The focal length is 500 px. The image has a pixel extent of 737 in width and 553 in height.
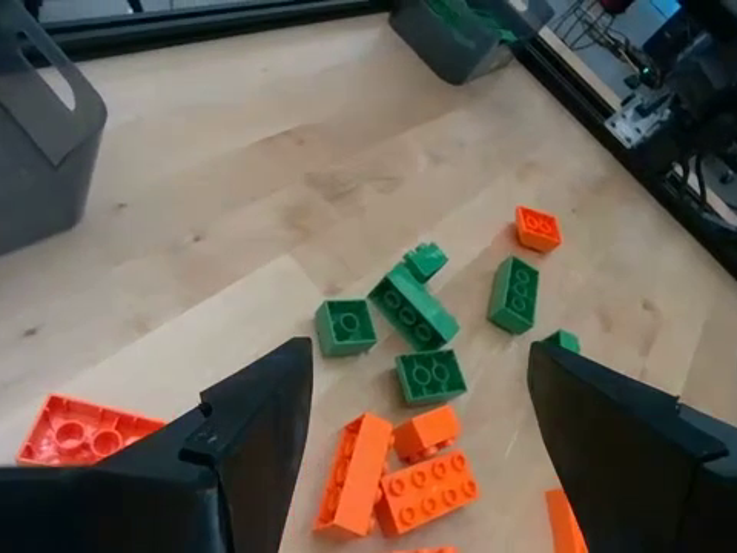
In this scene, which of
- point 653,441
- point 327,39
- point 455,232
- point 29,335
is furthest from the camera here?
point 327,39

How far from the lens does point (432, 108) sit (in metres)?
0.553

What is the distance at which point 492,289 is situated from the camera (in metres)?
0.442

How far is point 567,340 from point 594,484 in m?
0.348

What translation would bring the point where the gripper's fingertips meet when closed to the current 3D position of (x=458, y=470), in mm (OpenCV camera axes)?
(45, 102, 201)

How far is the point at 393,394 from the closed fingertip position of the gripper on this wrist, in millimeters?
243

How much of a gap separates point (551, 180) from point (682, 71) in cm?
24.9

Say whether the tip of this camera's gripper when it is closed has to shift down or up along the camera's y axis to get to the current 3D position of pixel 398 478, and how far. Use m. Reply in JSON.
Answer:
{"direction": "down", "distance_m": 0.098}

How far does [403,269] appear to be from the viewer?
0.363m

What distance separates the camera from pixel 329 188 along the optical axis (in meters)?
0.418

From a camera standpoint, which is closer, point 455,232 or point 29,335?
point 29,335

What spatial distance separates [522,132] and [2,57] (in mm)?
523

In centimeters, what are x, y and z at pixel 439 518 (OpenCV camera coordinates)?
(4.5, 15.3, 31.2)

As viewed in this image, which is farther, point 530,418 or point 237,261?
point 530,418

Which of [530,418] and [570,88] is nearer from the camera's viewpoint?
[530,418]

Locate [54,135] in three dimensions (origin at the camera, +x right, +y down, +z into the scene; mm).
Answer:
(-192, -86, 304)

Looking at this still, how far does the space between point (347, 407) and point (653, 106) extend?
684 millimetres

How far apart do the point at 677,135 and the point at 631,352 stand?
1.129 ft

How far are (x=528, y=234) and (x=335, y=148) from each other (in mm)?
201

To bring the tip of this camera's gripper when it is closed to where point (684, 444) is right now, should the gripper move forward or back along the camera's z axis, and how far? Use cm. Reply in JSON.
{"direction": "back", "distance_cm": 4.8}

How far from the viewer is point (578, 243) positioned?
0.545 m

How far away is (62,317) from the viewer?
27.6 centimetres

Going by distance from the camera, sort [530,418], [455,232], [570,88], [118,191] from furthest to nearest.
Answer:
[570,88] → [455,232] → [530,418] → [118,191]

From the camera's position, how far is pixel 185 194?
35.2cm

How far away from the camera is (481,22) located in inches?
21.29

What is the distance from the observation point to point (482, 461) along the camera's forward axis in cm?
34.7

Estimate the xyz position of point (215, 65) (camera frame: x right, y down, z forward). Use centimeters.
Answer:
(-13.2, -18.3, 43.2)
